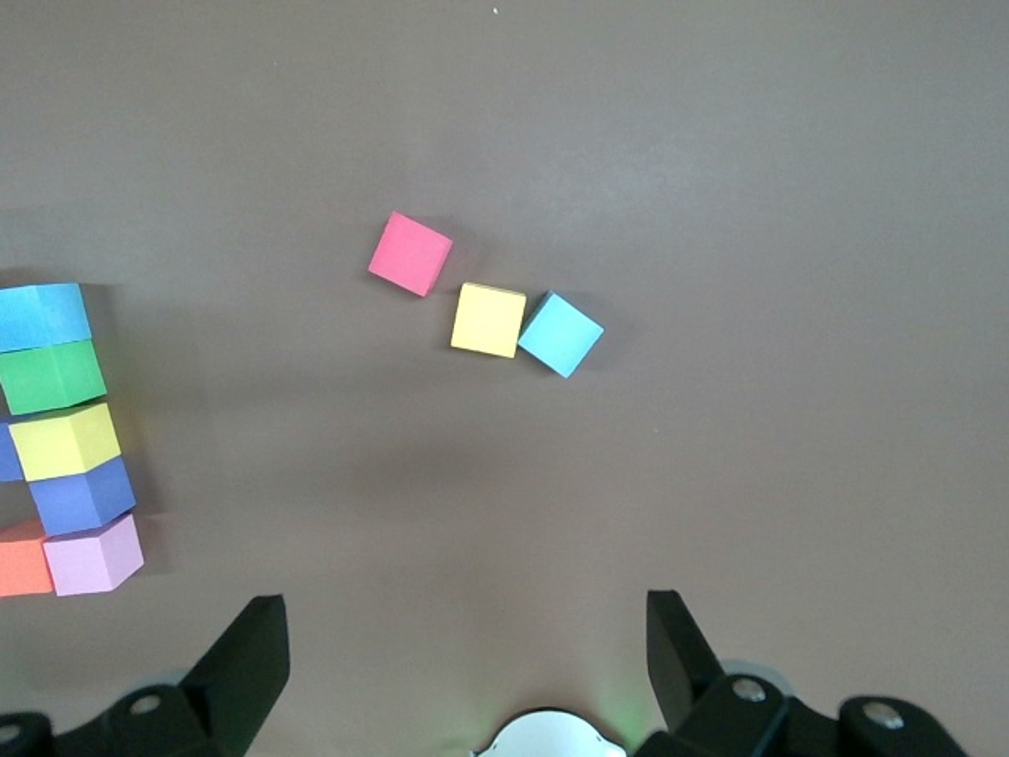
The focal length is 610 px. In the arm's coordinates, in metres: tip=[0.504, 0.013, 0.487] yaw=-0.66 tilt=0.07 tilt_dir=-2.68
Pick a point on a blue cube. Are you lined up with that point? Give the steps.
Blue cube: at (558, 338)
Going straight down, the gripper lands at: (508, 353)
Gap right in the picture ~ 0.050 m
Gap up in the picture ~ 0.022 m
Picture right, in the arm's axes = (cos(yaw), sin(yaw)) = (cos(-0.66), sin(-0.66)) = (0.790, -0.613)
Picture up, in the arm's axes = (-sin(yaw), cos(yaw)) = (0.613, 0.790)
Move = gap right * picture right + gap up * picture up = 0.050 * (0.790, -0.613) + 0.022 * (0.613, 0.790) = (0.053, -0.013) m
Target = tip + move = (0.504, 0.013) + (0.053, -0.013) = (0.557, 0.000) m
Length of the move = sqrt(0.053**2 + (-0.013)**2) = 0.055 m
Lined up (within 0.02 m)? 0.055 >= 0.02, so no
